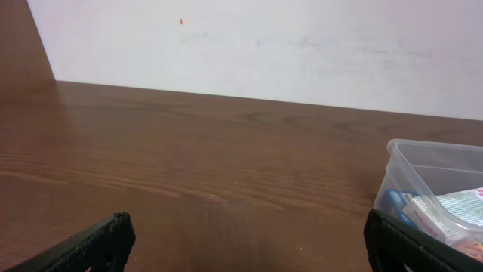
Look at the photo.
Along the tool axis, the container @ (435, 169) sits beyond the tool tip by 19.6cm.
The container lies to the gripper's right.
